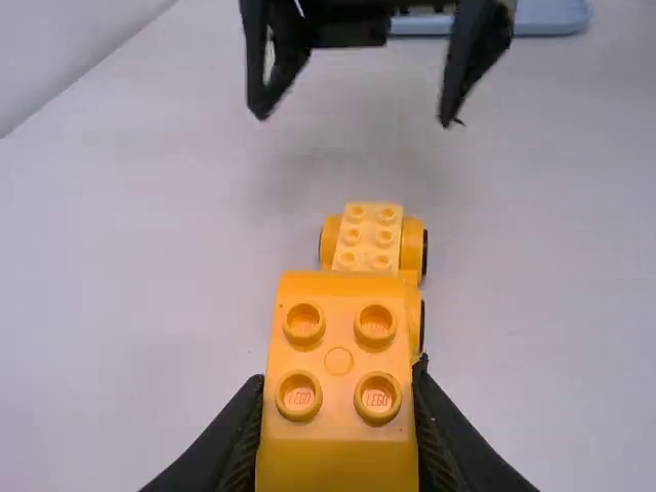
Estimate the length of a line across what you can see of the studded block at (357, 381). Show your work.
True span ≈ 3.2 cm
Opposite edges: (265, 381), (411, 381)
Span in pixels = 411 - 265 = 146 px
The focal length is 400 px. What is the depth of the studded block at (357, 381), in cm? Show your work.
Depth = focal length · true span / span in pixels = 400 · 3.2 / 146 = 8.8 cm
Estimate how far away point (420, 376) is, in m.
0.088
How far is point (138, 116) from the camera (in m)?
0.393
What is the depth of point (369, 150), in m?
0.322
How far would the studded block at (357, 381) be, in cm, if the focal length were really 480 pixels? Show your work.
Depth = focal length · true span / span in pixels = 480 · 3.2 / 146 = 10.5 cm
